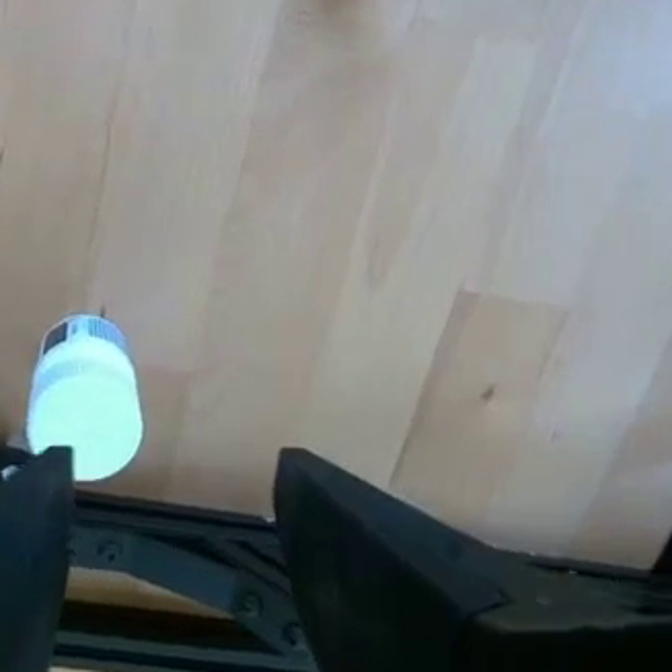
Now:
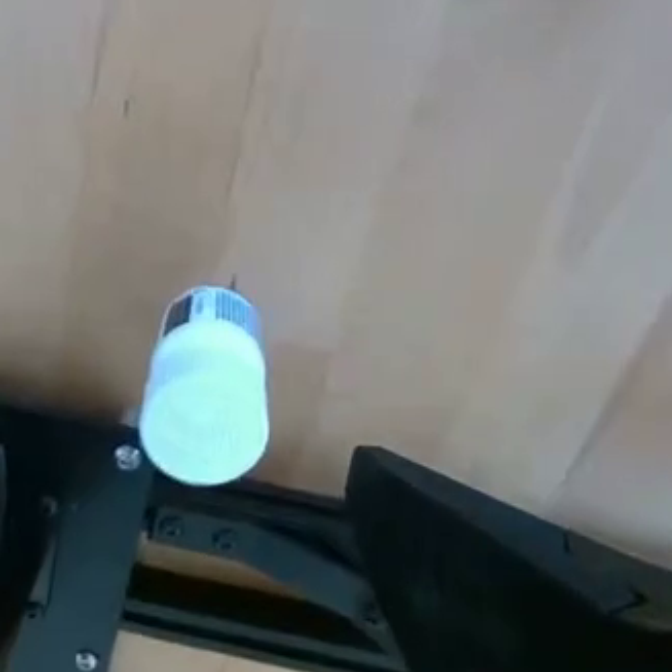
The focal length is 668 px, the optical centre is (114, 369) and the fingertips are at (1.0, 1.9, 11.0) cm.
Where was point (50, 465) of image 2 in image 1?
out of view
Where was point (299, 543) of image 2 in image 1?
[181, 549]
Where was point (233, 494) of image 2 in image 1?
[114, 509]
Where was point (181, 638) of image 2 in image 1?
[73, 661]
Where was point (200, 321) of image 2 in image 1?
[77, 340]
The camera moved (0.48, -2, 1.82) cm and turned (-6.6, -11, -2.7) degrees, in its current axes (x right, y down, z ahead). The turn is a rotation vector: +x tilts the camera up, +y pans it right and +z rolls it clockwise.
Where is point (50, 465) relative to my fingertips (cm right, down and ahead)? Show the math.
In image 1: out of view, so can't triangulate
Depth by eye: about 23.6 cm
Right of the camera = (x - centre x) * depth / focal length = (50 - 114) * 23.6 / 668 = -2.3 cm
Down from the camera = (y - centre y) * depth / focal length = (465 - 369) * 23.6 / 668 = 3.4 cm
Offset = (right, down, depth) - fingertips = (-2.3, 3.4, 23.6) - (1.0, 1.9, 11.0) = (-3.3, 1.5, 12.6) cm
Between the fingers? no
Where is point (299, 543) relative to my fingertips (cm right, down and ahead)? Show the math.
In image 1: (181, 549)
Lens distortion: small
Without the rotation = (181, 549) rotated by (6.6, 11, 2.7) degrees = (304, 480)
Parallax in y = 480 - 543 = -63 px
Pixels from centre = 480 - 369 = 111 px
Depth = (focal length * move down - pixels from centre * move ahead) / parallax = (668 * (-2) - 111 * 1.82) / (-63) = (-1336 - 202.02) / (-63) = -1538.02 / (-63) = 24.4 cm
Right of the camera = (x - centre x) * depth / focal length = (299 - 114) * 24.4 / 668 = 6.8 cm
Down from the camera = (y - centre y) * depth / focal length = (543 - 369) * 24.4 / 668 = 6.4 cm
Offset = (right, down, depth) - fingertips = (6.8, 6.4, 24.4) - (1.0, 1.9, 11.0) = (5.8, 4.5, 13.4) cm
Between the fingers? no
